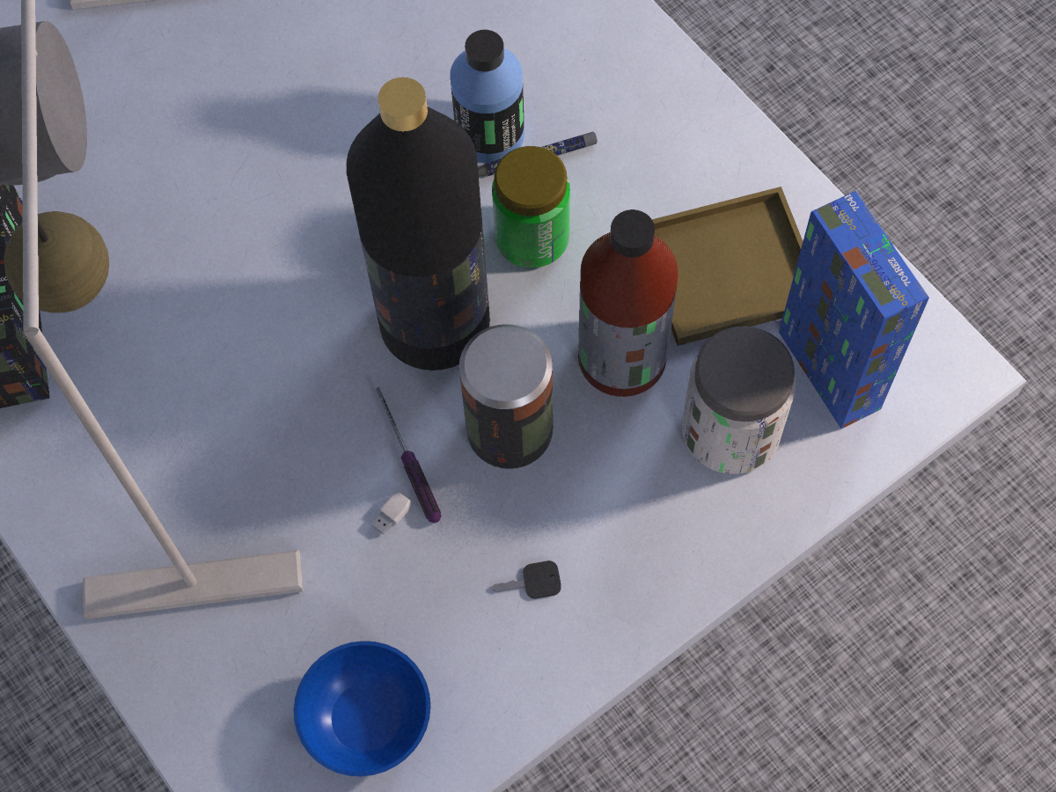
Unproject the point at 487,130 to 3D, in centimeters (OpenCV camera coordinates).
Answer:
(-3.3, -21.3, 136.2)

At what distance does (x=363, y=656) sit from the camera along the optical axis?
1218mm

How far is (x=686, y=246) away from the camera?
1368 mm

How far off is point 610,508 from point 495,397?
0.500ft

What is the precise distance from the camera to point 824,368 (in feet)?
4.197

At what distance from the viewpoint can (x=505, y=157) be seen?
1296mm

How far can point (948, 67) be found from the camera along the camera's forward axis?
250.4 centimetres

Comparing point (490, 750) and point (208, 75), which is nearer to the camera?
point (490, 750)

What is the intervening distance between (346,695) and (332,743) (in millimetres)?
36

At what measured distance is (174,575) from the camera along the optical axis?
1.252m

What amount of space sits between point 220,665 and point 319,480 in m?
0.158

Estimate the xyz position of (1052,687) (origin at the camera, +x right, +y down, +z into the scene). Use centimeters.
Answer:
(65.5, 36.5, 212.4)

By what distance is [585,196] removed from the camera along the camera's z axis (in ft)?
4.568

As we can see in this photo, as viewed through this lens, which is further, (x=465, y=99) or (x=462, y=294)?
(x=465, y=99)

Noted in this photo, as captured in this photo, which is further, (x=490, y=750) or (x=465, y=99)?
(x=465, y=99)

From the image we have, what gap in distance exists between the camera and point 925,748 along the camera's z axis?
209.5 cm

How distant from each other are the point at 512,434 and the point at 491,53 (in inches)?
11.81
